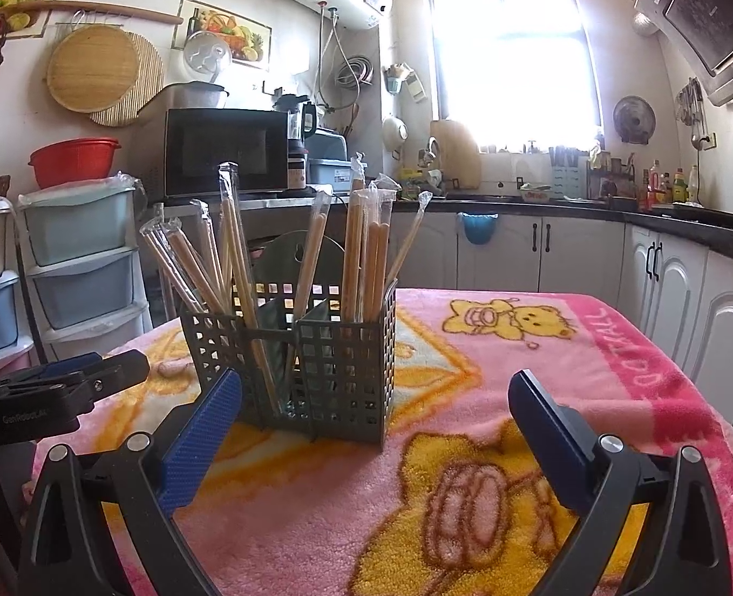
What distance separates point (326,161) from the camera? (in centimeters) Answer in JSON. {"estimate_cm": 137.8}
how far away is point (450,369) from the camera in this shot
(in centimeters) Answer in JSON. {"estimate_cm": 35.9}
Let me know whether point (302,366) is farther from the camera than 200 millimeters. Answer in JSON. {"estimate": true}
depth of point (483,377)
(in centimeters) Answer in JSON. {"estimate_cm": 33.8}
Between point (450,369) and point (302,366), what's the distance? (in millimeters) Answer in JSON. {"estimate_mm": 188}
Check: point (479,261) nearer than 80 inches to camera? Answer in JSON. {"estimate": true}
